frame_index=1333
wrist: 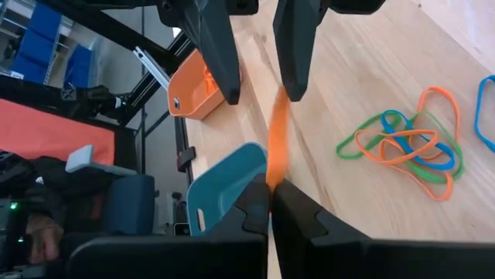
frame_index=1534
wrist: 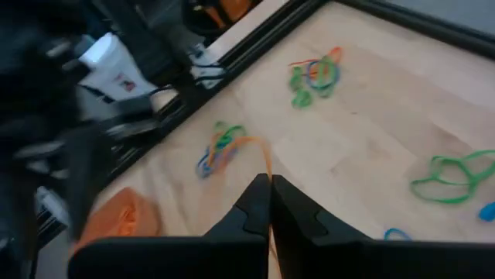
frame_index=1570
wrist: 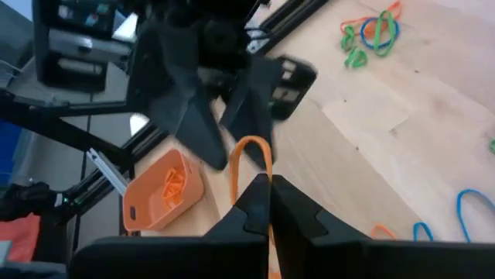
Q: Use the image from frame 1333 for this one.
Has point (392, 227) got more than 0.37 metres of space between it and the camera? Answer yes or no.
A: no
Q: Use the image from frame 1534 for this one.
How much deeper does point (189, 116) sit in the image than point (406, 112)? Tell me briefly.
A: 0.228 metres more distance.
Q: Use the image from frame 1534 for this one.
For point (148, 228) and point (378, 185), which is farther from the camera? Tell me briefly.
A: My answer is point (148, 228).
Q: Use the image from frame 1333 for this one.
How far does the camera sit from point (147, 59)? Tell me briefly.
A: 0.570 metres from the camera.
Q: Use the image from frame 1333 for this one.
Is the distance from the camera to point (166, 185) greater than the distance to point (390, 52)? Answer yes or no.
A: yes
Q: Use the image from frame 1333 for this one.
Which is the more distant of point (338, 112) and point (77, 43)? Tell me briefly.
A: I think point (77, 43).
